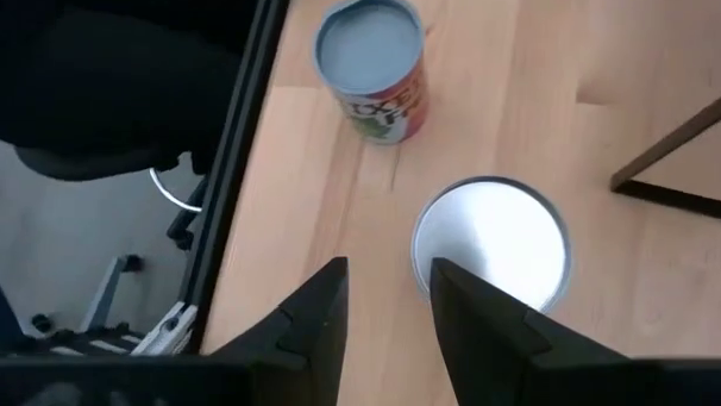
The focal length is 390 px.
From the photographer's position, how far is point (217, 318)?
292 mm

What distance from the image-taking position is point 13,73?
51.3 cm

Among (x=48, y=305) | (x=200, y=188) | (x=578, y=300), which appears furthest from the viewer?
(x=48, y=305)

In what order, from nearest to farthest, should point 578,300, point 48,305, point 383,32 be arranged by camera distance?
point 383,32
point 578,300
point 48,305

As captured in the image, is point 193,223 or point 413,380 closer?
point 413,380

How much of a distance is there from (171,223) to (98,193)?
33.7 cm

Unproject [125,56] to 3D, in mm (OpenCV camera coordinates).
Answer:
(-328, -204, 533)

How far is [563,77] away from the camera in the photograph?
0.27 meters

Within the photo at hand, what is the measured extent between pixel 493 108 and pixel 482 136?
0.02 meters

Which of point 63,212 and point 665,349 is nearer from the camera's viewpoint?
point 665,349

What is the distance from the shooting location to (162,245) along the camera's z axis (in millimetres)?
1208

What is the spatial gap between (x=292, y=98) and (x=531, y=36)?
187mm

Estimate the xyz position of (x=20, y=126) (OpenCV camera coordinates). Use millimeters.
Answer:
(-485, -109, 543)

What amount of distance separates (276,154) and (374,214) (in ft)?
0.31

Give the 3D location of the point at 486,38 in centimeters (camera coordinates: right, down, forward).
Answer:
(9.4, -12.3, 28.7)

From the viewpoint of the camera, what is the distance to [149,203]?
4.106 feet

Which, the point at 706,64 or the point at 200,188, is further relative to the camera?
the point at 200,188

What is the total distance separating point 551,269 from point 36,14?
26.85 inches

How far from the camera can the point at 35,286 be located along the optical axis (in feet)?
4.22

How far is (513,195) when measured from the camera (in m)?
0.17

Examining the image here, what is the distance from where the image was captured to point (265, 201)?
30.2cm

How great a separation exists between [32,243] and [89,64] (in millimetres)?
1162

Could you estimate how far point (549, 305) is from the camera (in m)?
0.16
